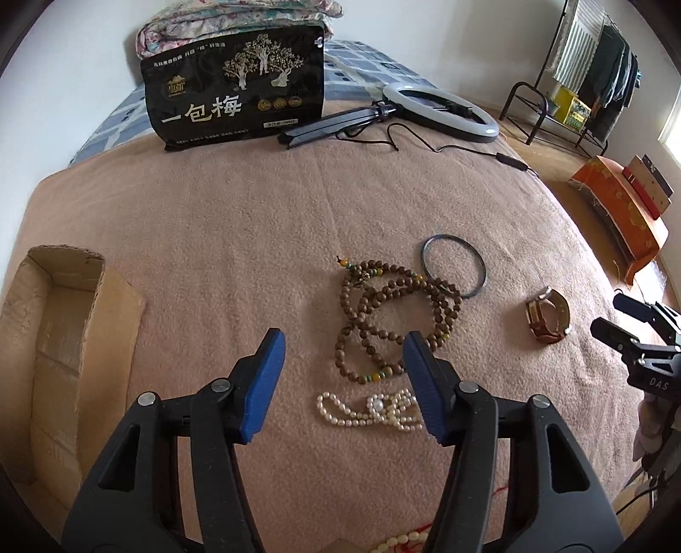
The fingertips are 0.052 meters off the bed.
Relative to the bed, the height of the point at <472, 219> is 0.000 meters.
